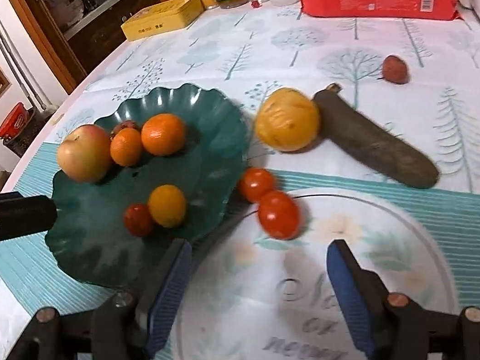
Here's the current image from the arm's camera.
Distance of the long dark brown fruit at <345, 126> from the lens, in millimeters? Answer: Maybe 218 millimeters.
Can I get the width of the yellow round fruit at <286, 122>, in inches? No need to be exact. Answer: 2 inches wide.
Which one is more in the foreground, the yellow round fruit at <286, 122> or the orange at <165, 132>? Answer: The closer one is the yellow round fruit.
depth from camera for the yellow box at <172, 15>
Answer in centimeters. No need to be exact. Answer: About 50 centimeters from the camera.
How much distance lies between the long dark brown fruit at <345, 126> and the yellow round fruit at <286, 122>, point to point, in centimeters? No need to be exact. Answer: Close to 5 centimeters.
